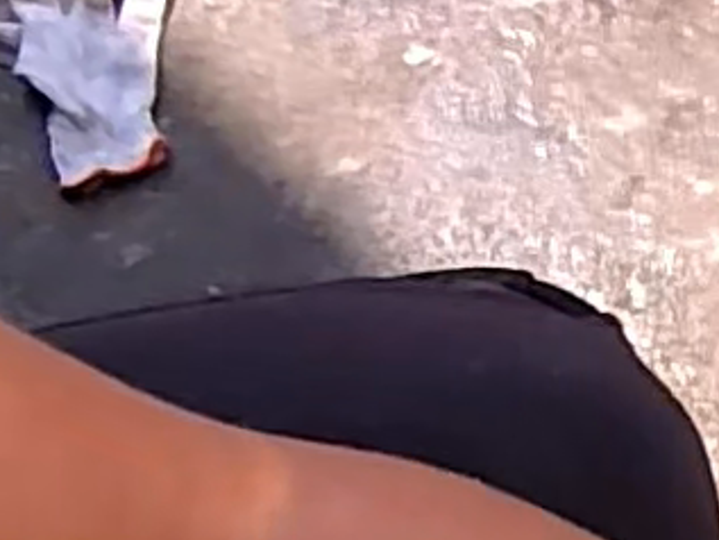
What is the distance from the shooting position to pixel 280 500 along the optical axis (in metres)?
0.30

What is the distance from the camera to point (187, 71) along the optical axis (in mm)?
881

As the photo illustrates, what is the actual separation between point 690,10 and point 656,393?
507mm

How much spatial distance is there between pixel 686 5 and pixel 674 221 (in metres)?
0.15

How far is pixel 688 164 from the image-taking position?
822mm

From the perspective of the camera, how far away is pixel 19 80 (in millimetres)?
873

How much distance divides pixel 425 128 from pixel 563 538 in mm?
568

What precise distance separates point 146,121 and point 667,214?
311 mm

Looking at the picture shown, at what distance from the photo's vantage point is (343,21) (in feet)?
2.92

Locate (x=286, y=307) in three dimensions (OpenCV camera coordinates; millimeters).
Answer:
(-21, 11, 423)

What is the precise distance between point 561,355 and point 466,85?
462 millimetres

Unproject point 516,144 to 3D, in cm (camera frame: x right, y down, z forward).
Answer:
(9.3, -7.4, 83.9)

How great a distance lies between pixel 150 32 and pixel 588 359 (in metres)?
0.54

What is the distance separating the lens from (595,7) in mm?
869

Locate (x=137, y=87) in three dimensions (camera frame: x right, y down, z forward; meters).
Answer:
(-0.132, -0.109, 0.870)

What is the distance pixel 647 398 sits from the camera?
0.41 metres

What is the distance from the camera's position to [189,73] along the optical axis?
0.88 metres

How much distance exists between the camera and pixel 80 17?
0.89 m
